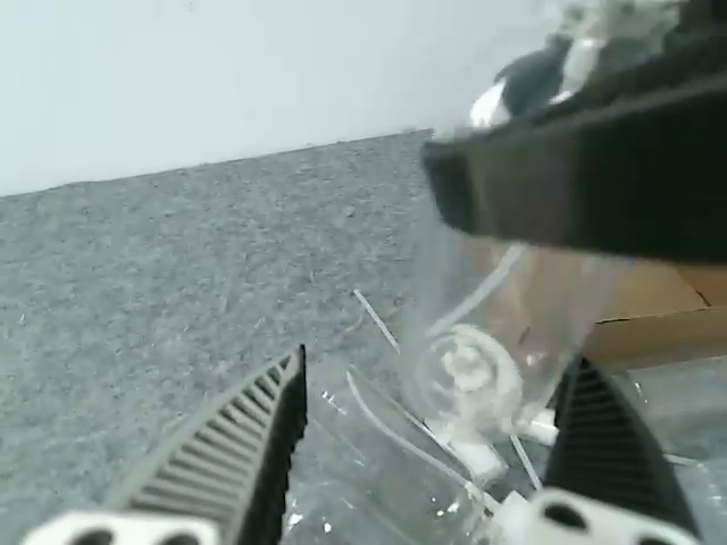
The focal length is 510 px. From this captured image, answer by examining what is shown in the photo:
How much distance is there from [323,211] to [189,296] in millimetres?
127

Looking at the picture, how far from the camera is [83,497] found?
26.0 cm

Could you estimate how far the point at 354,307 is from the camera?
13.84 inches

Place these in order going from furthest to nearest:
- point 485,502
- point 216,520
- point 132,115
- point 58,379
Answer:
point 132,115
point 58,379
point 485,502
point 216,520

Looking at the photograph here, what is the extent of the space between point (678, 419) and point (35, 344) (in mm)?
382

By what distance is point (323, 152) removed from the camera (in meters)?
0.481

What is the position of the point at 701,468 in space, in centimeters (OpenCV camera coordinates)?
(17.1, 9.6, 25.9)

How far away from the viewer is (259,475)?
0.086 meters

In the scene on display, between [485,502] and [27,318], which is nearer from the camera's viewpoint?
[485,502]

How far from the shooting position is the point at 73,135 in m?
0.446

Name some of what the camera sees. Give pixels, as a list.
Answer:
- held bottle [489, 329]

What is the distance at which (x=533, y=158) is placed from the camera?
0.061m

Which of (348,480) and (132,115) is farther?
(132,115)

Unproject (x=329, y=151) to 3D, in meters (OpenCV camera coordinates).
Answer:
(-0.031, -0.119, 0.483)

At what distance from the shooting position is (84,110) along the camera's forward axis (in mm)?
436

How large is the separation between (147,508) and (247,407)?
2.8 centimetres

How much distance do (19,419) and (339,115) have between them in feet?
1.195

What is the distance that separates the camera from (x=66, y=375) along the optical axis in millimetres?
312
